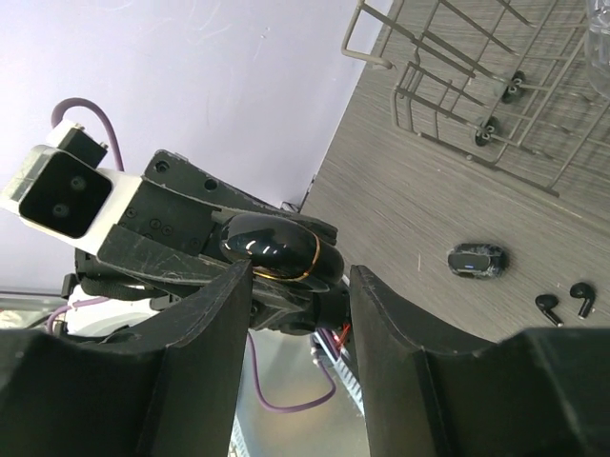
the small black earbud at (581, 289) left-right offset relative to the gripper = 10 inches right
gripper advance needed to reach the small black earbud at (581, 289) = 3 inches
